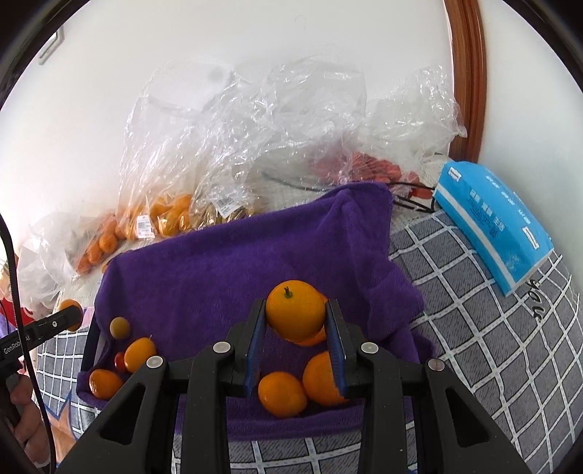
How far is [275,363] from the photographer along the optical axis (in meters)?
0.163

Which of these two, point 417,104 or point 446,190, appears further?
point 417,104

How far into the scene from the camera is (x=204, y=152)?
0.275 metres

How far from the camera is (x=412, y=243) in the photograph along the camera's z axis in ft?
0.709

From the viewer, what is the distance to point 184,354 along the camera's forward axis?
176 millimetres

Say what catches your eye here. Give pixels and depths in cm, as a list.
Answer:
- stemmed orange [295,310]: 10.1 cm

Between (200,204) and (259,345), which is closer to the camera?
(259,345)

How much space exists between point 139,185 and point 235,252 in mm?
205

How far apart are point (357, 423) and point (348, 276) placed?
0.415 feet

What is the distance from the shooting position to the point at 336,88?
0.160 meters

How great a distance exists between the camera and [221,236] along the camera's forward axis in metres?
0.247

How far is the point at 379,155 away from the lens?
0.959 ft

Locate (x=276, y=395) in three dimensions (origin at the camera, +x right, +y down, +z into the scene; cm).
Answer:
(-1.3, 9.6, 12.4)

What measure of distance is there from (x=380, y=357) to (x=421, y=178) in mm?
301

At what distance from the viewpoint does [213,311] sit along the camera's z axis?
0.205 m

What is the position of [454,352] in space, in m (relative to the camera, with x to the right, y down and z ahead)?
(0.127, 0.083, 0.131)

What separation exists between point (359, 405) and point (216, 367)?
0.315ft

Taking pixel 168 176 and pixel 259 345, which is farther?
pixel 168 176
